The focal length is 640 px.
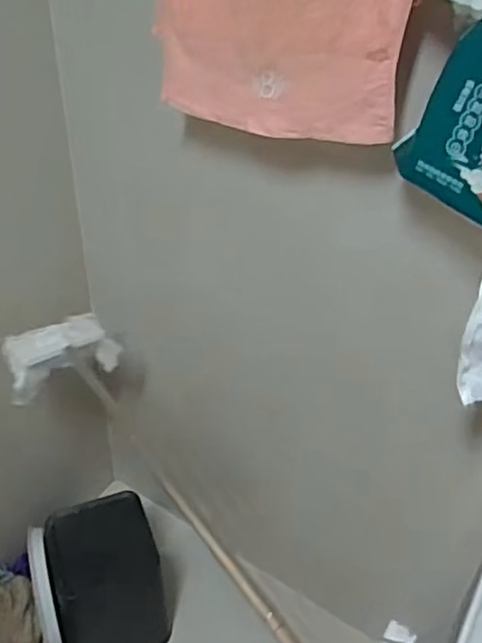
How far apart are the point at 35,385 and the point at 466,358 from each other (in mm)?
726

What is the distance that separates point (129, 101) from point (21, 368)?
1.680ft

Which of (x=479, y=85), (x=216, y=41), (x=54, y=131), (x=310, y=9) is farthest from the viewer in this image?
(x=54, y=131)

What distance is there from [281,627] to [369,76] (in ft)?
1.94

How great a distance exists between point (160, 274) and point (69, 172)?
27.3 cm

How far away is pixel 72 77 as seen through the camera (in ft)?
3.70

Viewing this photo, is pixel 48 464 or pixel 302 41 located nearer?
pixel 302 41

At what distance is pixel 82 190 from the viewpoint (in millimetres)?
1274

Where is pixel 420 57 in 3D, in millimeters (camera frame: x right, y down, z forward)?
(217, -322, 774)

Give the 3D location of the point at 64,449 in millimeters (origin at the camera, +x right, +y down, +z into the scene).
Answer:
(-423, 304, 1515)

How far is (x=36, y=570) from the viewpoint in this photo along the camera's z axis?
52.20 inches

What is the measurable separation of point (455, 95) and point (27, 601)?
131.6cm

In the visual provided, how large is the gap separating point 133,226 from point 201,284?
0.604 ft

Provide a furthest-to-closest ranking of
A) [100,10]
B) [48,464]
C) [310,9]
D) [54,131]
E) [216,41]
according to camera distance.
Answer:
[48,464] → [54,131] → [100,10] → [216,41] → [310,9]

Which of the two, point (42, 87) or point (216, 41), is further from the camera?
point (42, 87)

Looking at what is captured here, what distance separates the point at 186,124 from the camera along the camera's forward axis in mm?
1042

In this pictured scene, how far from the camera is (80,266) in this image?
137.4 centimetres

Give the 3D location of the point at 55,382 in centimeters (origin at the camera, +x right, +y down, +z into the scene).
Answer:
(-42.6, 13.8, 145.0)

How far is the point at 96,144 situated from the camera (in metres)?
1.19

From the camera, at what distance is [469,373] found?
724 millimetres

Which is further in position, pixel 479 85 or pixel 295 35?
pixel 295 35

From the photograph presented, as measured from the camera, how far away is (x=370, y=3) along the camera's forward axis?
0.68m

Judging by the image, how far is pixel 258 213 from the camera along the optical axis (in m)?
1.11
